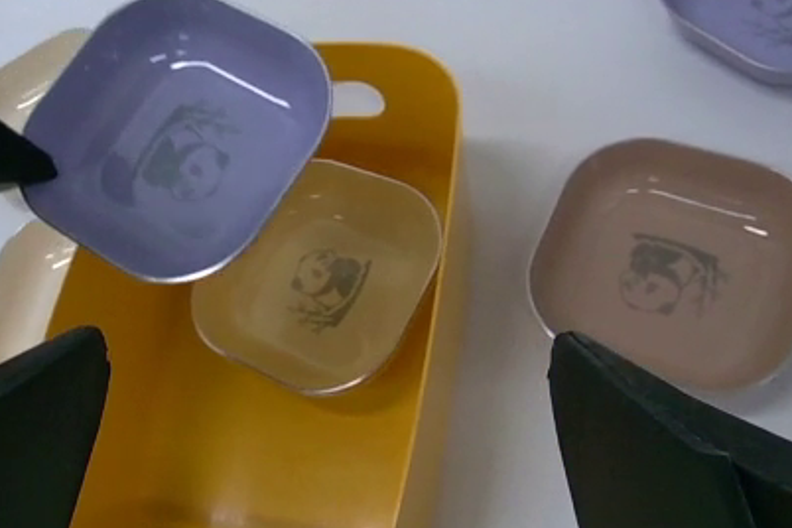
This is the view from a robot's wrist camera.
How far is it, along the gripper's heading, from the fingertips to the lavender plate at <186, 117>? In millimeters, please. No need to be exact. Digits only. 235
Which way is the lavender plate at <186, 117> from the gripper, left or right? left
